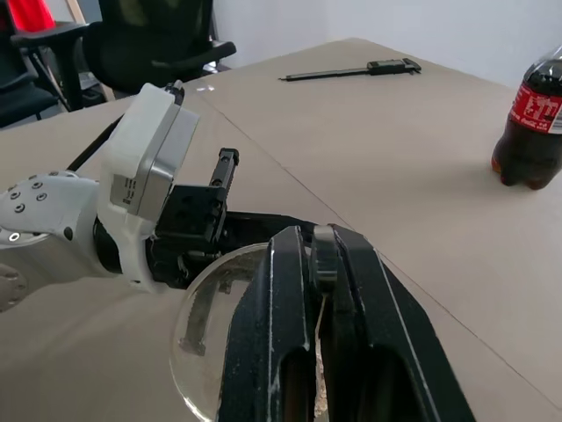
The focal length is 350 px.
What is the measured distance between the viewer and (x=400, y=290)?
6.6 cm

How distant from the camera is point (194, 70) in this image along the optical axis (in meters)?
0.866

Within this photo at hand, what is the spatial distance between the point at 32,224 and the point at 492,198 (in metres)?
0.365

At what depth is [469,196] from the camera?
32.8 centimetres

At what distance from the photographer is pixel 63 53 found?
1.036m

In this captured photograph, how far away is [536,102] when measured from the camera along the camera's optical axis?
28.8 cm

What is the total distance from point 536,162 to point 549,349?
17.3cm

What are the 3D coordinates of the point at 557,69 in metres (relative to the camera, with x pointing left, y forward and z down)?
(-0.225, 0.274, -0.113)

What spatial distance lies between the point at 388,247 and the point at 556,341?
0.121 metres

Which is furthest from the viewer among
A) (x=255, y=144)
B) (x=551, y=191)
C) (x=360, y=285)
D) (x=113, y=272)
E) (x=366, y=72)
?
(x=366, y=72)

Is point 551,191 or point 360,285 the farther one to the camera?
point 551,191

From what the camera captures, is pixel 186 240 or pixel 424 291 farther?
pixel 424 291

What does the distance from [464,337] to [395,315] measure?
201 millimetres

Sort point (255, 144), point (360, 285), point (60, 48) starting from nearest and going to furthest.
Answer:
point (360, 285) < point (255, 144) < point (60, 48)

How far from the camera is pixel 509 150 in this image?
32.6 centimetres

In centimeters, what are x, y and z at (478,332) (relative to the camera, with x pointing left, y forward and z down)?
(-13.2, 22.4, 8.0)

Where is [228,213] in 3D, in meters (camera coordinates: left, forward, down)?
(0.027, 0.200, 0.002)

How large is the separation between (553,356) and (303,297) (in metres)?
0.233

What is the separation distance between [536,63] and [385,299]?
1.114ft

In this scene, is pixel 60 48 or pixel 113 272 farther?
pixel 60 48

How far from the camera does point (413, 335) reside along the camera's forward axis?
0.059 metres

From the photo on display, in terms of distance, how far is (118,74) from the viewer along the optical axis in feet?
3.319

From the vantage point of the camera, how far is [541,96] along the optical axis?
28.3cm
